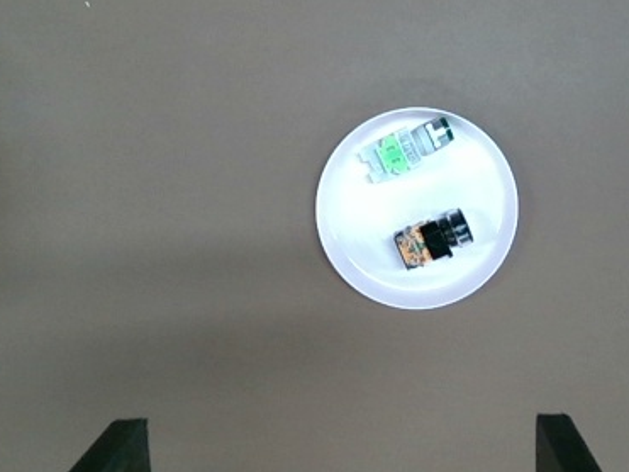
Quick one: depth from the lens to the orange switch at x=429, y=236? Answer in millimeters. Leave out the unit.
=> 585
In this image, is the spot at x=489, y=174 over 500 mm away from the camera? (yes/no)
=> yes
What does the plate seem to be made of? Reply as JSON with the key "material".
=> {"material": "plastic"}
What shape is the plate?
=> Round, like a circle
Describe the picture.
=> Two small switch-like parts, one grey and green and the other black and orange, lie on a white plate on a plain brownish-grey surface, with two dark gripper tips at the bottom edge.
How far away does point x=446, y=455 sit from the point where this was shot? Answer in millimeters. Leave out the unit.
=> 640
